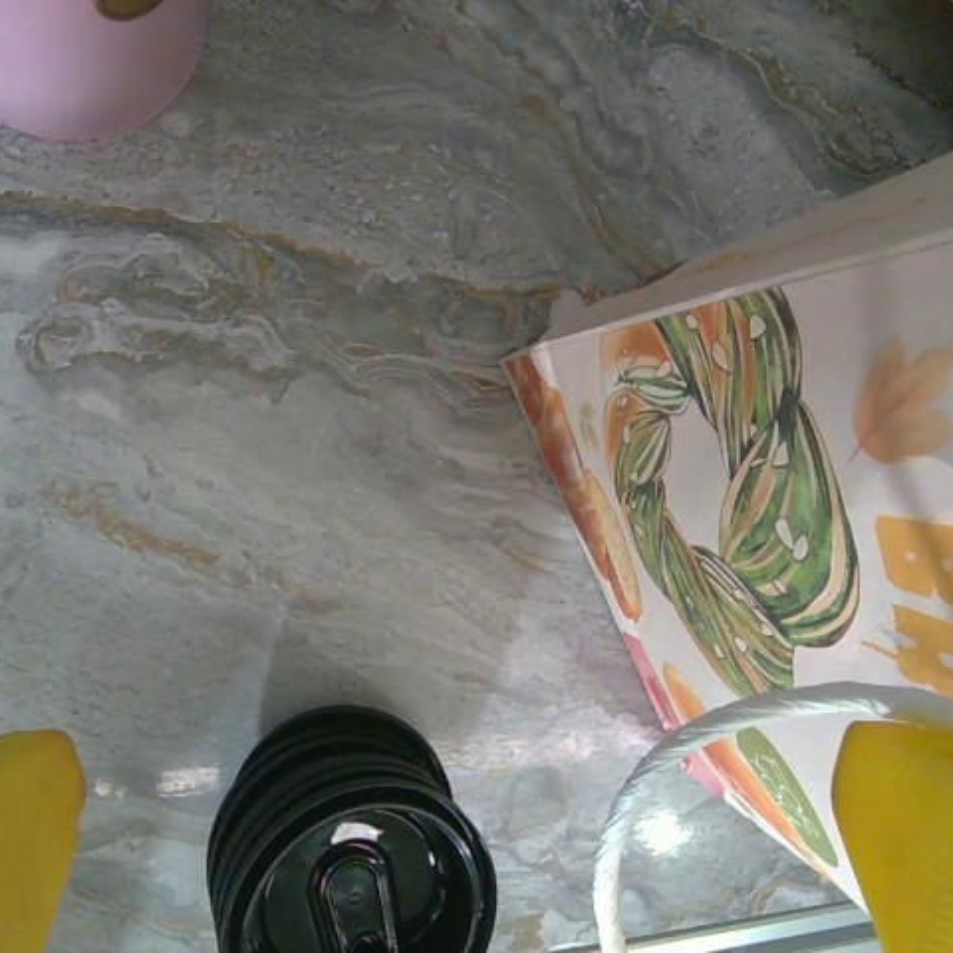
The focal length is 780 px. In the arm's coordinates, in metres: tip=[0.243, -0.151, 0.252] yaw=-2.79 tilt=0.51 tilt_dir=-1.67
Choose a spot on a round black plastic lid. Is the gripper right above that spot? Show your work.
Round black plastic lid: at (342, 844)
Going straight down, the gripper lands at: (319, 566)
Offset right in the image ≈ 0.003 m
Offset up in the image ≈ -0.085 m
Image right, in the arm's axes = (cos(yaw), sin(yaw)) = (cos(-2.79), sin(-2.79)) = (-0.939, -0.344)
Image up, in the arm's axes = (-sin(yaw), cos(yaw)) = (0.344, -0.939)
Move = offset right × image right + offset up × image up = 0.003 × (-0.939, -0.344) + (-0.085) × (0.344, -0.939) = (-0.032, 0.079) m
New position = tip + move = (0.243, -0.151) + (-0.032, 0.079) = (0.211, -0.072) m
Distance to move = √((-0.032)² + 0.079²) = 0.085 m
Lined up (within 0.02 m)? 0.085 ≥ 0.02, so no
